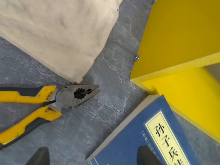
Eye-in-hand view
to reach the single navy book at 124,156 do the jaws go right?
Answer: Yes
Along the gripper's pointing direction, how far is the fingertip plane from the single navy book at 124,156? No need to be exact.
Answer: Around 6 cm to go.
